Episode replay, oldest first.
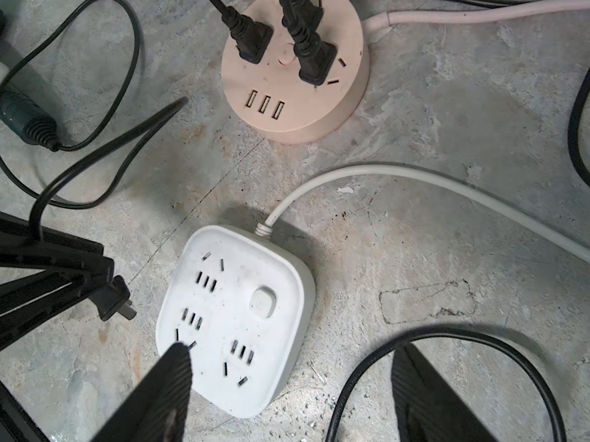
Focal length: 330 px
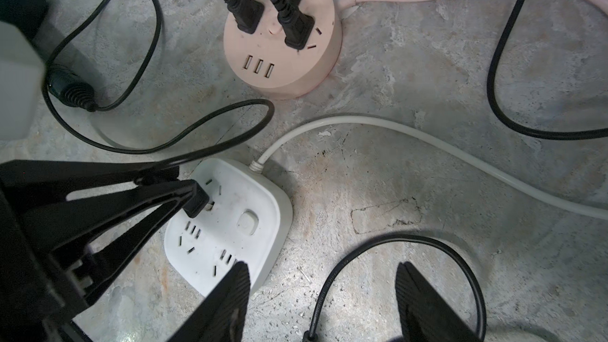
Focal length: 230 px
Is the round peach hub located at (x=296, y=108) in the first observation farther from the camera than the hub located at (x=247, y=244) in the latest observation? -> Yes.
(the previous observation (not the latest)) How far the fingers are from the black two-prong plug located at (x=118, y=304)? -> About 15.0 cm.
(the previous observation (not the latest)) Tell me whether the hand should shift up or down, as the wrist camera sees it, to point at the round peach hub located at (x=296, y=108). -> Up.
